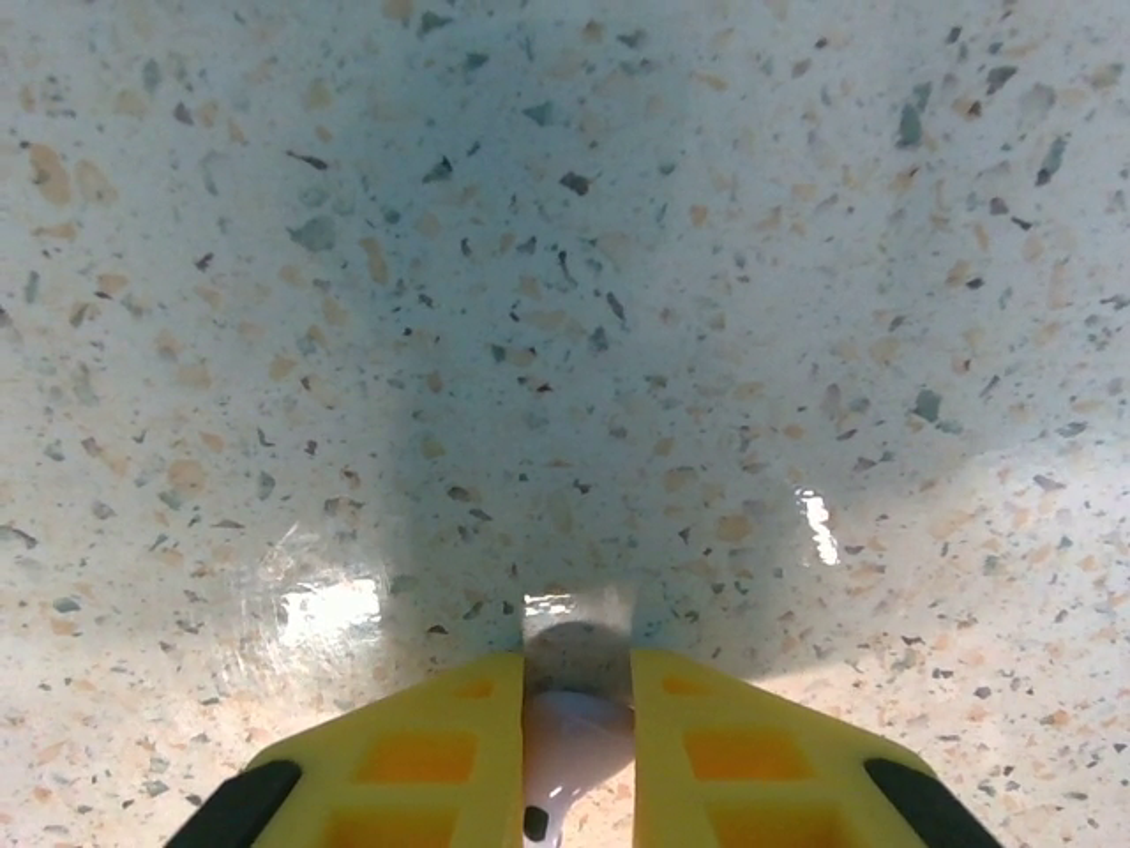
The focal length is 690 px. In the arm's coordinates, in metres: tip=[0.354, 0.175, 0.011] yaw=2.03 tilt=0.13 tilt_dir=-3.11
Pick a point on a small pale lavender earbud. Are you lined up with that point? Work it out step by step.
Small pale lavender earbud: at (574, 742)
Going straight down, the gripper lands at: (577, 687)
Offset right in the picture: about -0.001 m
Offset up in the picture: about -0.004 m
Picture right, in the arm's axes = (cos(yaw), sin(yaw)) = (cos(2.03), sin(2.03)) = (-0.443, 0.896)
Picture up, in the arm's axes = (-sin(yaw), cos(yaw)) = (-0.896, -0.443)
Move = offset right * picture right + offset up * picture up = -0.001 * (-0.443, 0.896) + (-0.004) * (-0.896, -0.443) = (0.004, 0.001) m
Goal = tip + move = (0.354, 0.175) + (0.004, 0.001) = (0.358, 0.176) m
Length of the move = sqrt(0.004^2 + 0.001^2) = 0.004 m
Lined up (within 0.02 m)? 0.004 < 0.02, so yes
